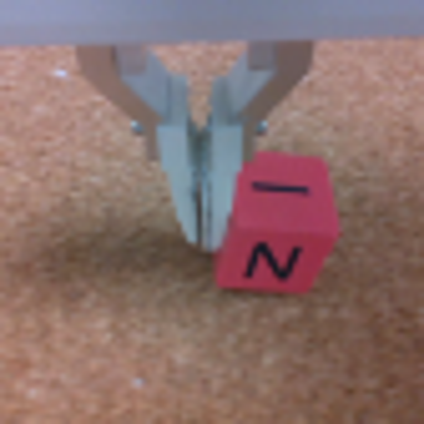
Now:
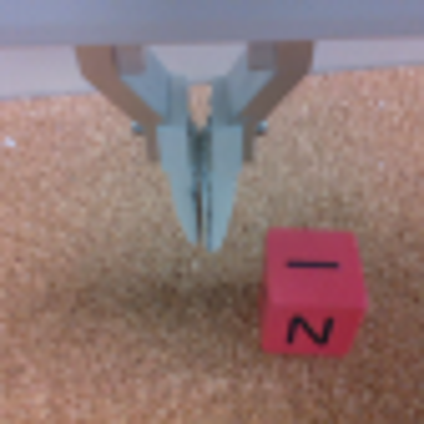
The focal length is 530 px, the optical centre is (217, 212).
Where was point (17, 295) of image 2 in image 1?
[78, 224]
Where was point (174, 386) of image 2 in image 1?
[247, 313]
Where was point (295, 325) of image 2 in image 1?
moved
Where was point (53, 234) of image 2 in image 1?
[109, 165]
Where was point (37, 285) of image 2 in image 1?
[98, 214]
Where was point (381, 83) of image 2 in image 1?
out of view
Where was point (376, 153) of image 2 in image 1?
out of view
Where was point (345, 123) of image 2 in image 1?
[411, 52]
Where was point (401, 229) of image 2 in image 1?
out of view
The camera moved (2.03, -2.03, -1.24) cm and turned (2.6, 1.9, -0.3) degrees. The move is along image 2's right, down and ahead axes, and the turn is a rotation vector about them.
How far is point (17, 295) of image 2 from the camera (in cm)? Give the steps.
In image 1: (78, 224)
Lens distortion: small
Without the rotation = (78, 224) rotated by (-2.6, -1.9, 0.3) degrees = (59, 248)
Parallax in y = 248 - 295 = -47 px
Pixels from centre = 248 - 212 = 36 px
Depth = (focal length * move down - pixels from centre * move ahead) / parallax = (530 * (-2.03) - 36 * (-1.24)) / (-47) = (-1075.9 - (-44.64)) / (-47) = -1031.26 / (-47) = 21.9 cm
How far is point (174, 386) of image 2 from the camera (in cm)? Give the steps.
In image 1: (247, 313)
Lens distortion: small
Without the rotation = (247, 313) rotated by (-2.6, -1.9, 0.3) degrees = (229, 338)
Parallax in x = 229 - 174 = 55 px
Pixels from centre = 229 - 217 = 12 px
Depth = (focal length * move right - pixels from centre * move ahead) / parallax = (530 * 2.03 - 12 * (-1.24)) / 55 = (1075.9 - (-14.88)) / 55 = 1090.78 / 55 = 19.8 cm
